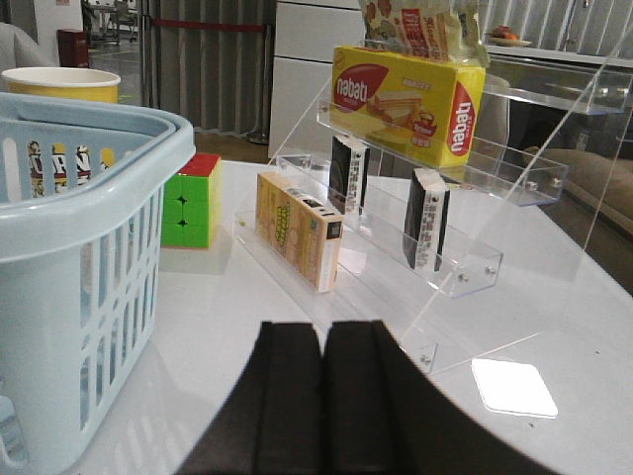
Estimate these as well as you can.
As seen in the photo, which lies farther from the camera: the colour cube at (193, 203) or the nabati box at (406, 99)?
colour cube
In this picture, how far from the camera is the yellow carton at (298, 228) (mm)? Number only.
512
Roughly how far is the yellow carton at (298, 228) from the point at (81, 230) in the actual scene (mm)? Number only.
318
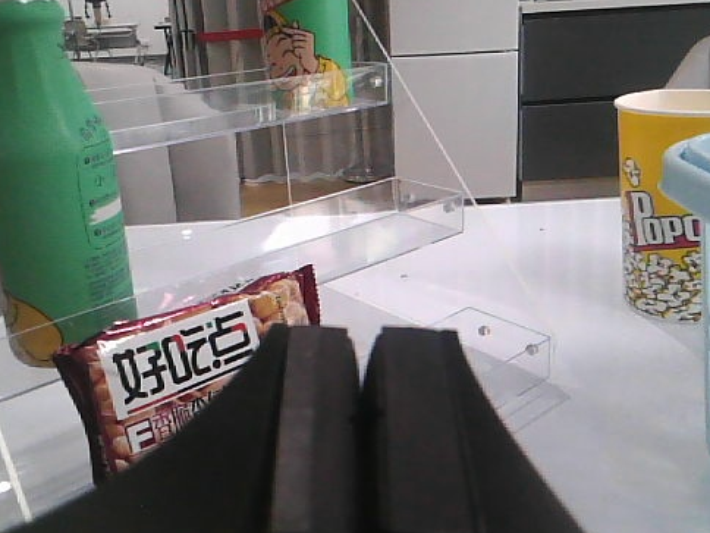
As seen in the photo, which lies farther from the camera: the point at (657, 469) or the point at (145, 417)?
point at (657, 469)
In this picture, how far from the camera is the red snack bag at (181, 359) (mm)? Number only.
359
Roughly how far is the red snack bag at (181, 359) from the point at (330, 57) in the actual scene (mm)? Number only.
266
